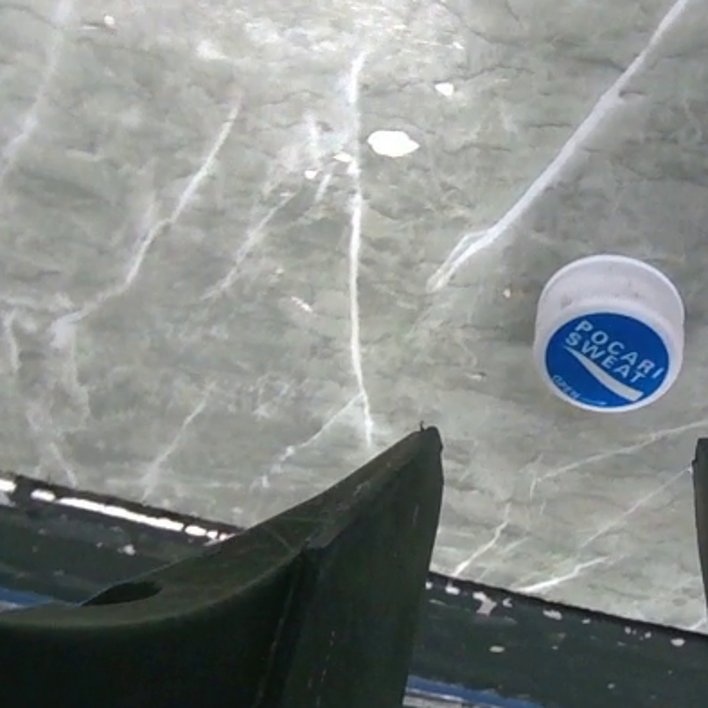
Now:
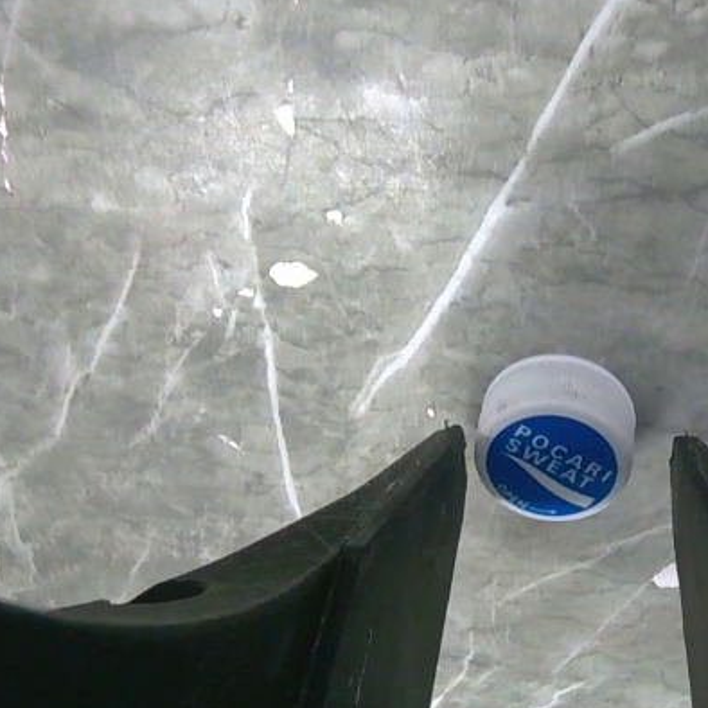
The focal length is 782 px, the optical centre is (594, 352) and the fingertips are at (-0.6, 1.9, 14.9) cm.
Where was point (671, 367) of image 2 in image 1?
out of view
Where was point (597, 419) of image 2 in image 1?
[655, 320]
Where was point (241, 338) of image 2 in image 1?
[330, 203]
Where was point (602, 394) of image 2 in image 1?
[662, 298]
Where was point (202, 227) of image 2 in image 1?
[307, 86]
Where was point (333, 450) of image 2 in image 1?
[404, 320]
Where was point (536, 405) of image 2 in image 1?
[598, 303]
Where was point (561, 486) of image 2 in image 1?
[613, 379]
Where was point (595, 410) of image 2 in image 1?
[654, 312]
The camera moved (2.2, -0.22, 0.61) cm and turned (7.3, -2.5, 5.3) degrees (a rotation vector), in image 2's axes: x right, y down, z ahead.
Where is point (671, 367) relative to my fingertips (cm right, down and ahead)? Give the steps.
Same point in image 1: out of view, so can't triangulate
Estimated depth: about 15.0 cm
Right of the camera = (x - centre x) * depth / focal length = (671 - 594) * 15.0 / 782 = 1.5 cm
Down from the camera = (y - centre y) * depth / focal length = (367 - 352) * 15.0 / 782 = 0.3 cm
From the fingertips = (right, down, depth) - fingertips = (1.5, 0.3, 15.0) - (-0.6, 1.9, 14.9) = (2.1, -1.6, 0.1) cm
Between the fingers? maybe
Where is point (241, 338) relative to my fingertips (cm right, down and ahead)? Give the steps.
Same point in image 1: (330, 203)
Lens distortion: small
With the camera's turn undone = (330, 203) rotated by (-7.3, 2.5, -5.3) degrees = (363, 328)
Disparity in x = 363 - 241 = 122 px
Pixels from centre = 363 - 594 = -231 px
Depth = (focal length * move right - pixels from centre * move ahead) / disparity = (782 * 2.2 - (-231) * 0.61) / 122 = (1720.4 - (-140.91)) / 122 = 1861.31 / 122 = 15.3 cm
Right of the camera = (x - centre x) * depth / focal length = (241 - 594) * 15.3 / 782 = -6.9 cm
Down from the camera = (y - centre y) * depth / focal length = (338 - 352) * 15.3 / 782 = -0.3 cm
From the fingertips = (right, down, depth) - fingertips = (-6.9, -0.3, 15.3) - (-0.6, 1.9, 14.9) = (-6.3, -2.2, 0.4) cm
Between the fingers? no
